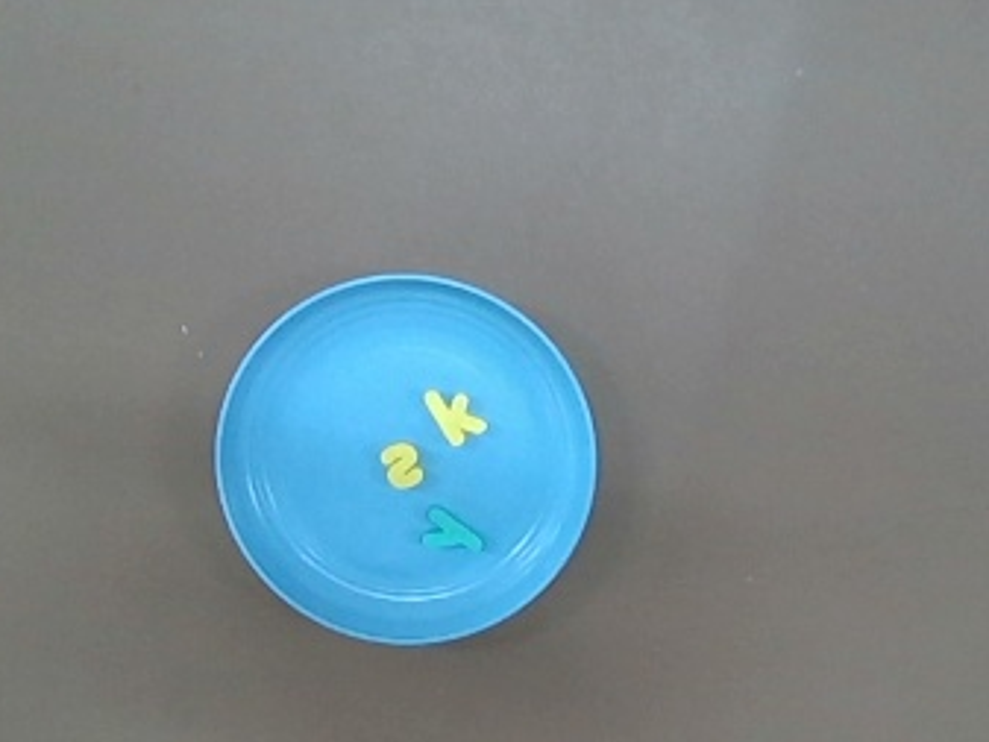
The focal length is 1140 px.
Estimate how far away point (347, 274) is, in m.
0.599
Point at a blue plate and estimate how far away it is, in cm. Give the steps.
Pixel: (406, 453)
Edge pixels: (218, 460), (594, 460)
Apparent span = 594 − 218 = 376 px
Actual span ≈ 19.6 cm
Depth = focal length × actual span / apparent span = 1140 × 19.6 / 376 = 59.4 cm
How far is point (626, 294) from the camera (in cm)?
60.2
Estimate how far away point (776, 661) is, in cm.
64.1
